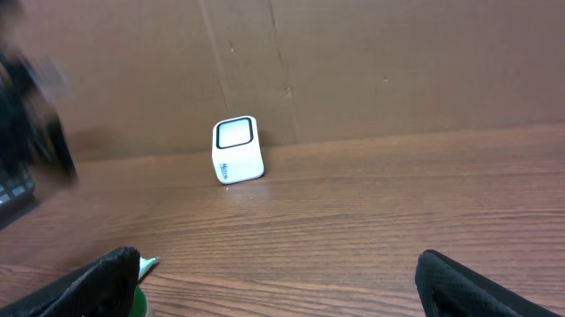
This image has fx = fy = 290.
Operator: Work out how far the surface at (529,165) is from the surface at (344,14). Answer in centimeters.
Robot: 37.5 cm
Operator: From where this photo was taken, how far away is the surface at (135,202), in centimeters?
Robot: 55.1 cm
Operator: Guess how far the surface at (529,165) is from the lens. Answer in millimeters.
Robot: 416 mm
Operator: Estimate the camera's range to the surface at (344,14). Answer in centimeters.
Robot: 51.4 cm
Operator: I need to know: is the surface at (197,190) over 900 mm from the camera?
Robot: no
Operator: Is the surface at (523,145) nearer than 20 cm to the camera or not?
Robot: no
